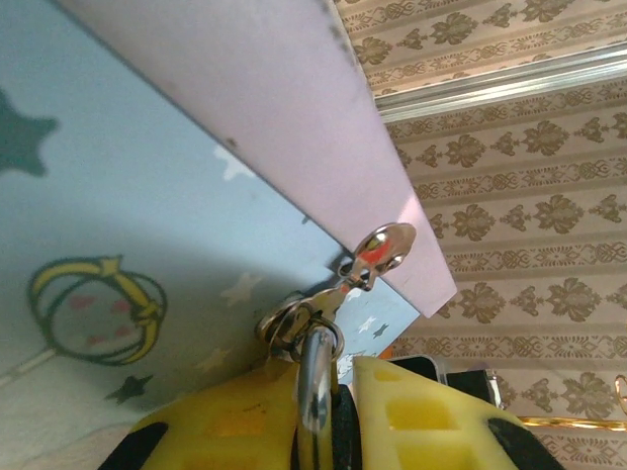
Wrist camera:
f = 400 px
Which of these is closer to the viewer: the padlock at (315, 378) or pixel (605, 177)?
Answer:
padlock at (315, 378)
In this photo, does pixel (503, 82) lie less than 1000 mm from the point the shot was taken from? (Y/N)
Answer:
Y.
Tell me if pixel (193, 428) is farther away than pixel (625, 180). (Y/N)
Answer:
N.
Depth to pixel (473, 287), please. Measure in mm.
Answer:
656
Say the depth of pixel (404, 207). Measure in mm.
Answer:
78
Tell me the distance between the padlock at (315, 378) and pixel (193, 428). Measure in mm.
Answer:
21
